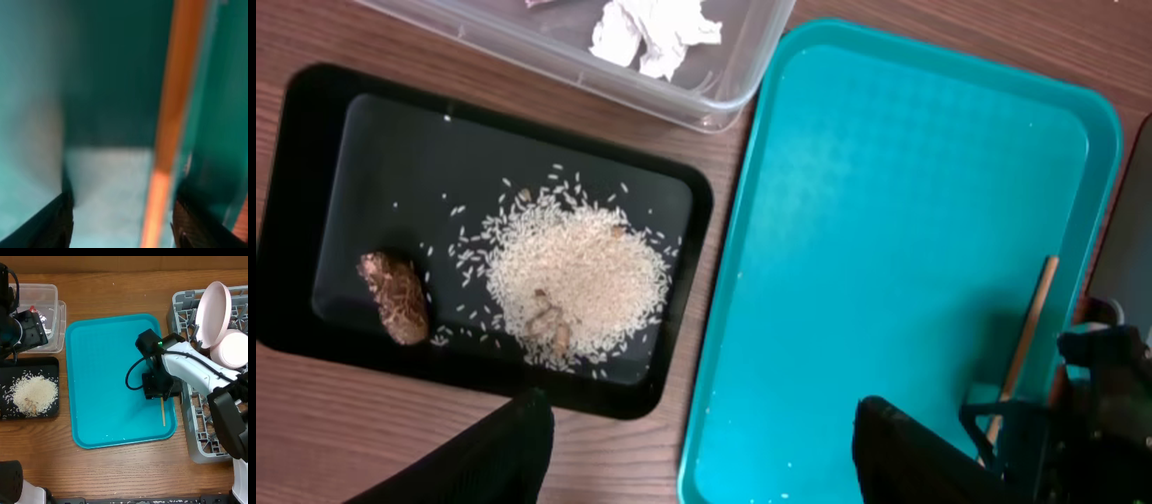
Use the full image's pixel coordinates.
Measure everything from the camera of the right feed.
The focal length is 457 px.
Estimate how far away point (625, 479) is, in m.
0.371
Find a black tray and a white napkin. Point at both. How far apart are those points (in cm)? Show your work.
Black tray: pixel (313, 196), depth ≈ 30.5 cm
White napkin: pixel (656, 32), depth ≈ 29.5 cm
Difference in the image plane ≈ 25.6 cm
Depth difference = 30.5 - 29.5 = 1.0 cm
Straight-line distance = √(difference in the image plane² + depth difference²) = √(25.6² + 1.0²) = 25.6 cm
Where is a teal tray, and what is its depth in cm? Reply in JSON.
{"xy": [887, 182], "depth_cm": 36.5}
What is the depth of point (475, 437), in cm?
7.0
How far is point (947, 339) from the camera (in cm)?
38.9
